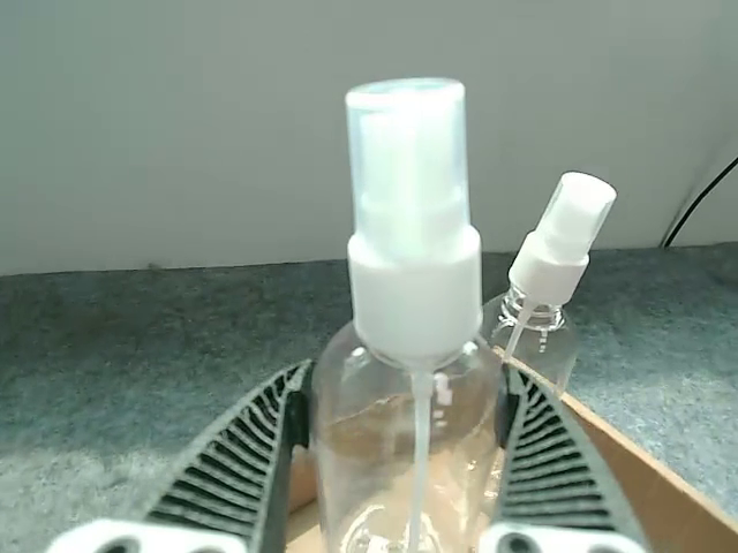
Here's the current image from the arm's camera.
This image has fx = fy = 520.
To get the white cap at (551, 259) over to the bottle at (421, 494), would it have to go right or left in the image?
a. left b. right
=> a
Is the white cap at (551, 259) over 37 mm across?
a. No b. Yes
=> a
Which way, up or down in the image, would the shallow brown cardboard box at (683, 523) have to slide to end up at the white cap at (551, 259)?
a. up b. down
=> a
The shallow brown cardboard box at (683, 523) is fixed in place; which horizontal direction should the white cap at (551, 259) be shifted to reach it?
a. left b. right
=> b
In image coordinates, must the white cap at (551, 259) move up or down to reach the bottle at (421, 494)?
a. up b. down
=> b
